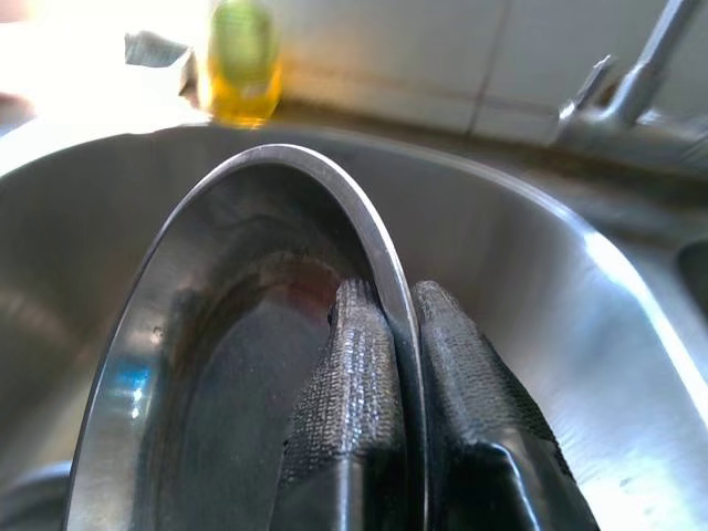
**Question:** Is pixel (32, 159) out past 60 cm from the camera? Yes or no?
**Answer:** no

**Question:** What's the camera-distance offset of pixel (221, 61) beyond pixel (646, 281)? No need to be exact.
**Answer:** Something like 5 cm.

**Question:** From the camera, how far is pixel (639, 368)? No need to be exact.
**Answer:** Looks like 27 cm.

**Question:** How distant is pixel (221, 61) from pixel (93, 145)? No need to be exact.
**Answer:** Just about 12 cm.

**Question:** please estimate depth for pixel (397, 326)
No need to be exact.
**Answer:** Somewhere near 8 cm.

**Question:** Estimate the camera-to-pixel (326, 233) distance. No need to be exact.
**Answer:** Somewhere near 14 cm.

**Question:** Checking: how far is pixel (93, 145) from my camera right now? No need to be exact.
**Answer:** It's roughly 34 cm from the lens.

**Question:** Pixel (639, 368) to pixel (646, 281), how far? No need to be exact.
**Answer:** That's roughly 7 cm.

